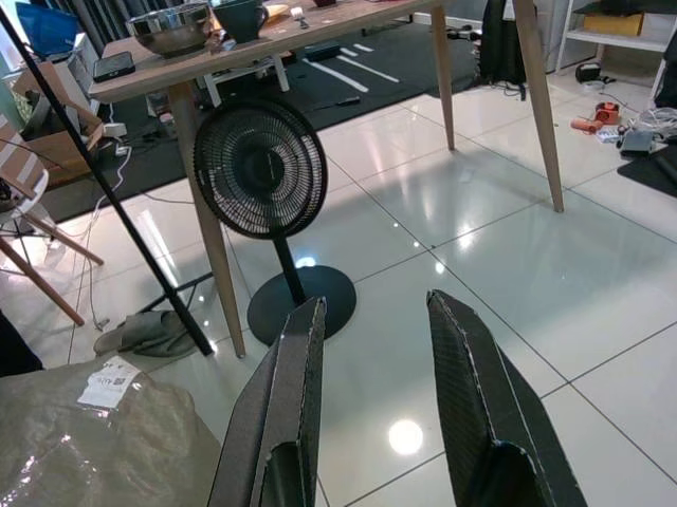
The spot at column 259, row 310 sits 1184 mm from the camera.
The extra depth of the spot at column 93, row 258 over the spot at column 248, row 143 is 621 mm.
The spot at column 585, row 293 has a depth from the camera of 1049 mm.
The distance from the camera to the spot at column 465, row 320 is 91 mm.
